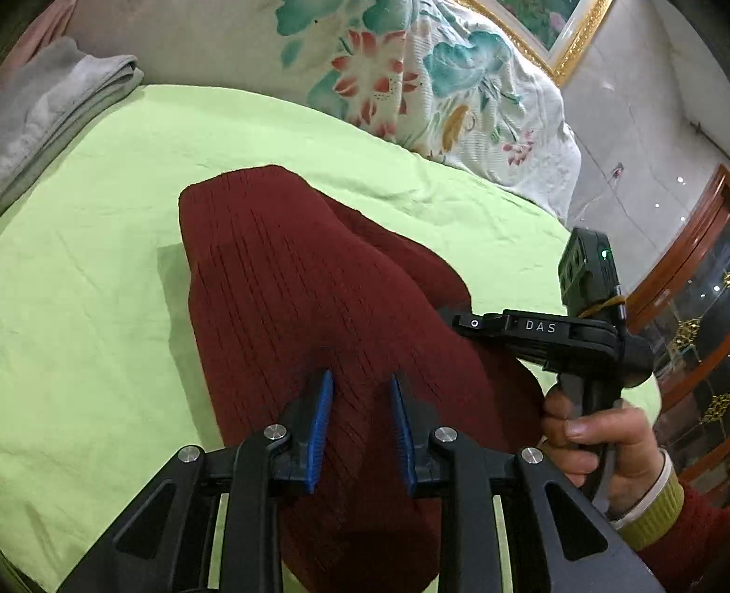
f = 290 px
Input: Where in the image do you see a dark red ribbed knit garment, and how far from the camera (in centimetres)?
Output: (290, 289), 14 cm
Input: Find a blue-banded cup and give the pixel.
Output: Not visible.
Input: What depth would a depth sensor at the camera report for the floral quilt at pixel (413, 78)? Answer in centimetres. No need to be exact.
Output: 43 cm.
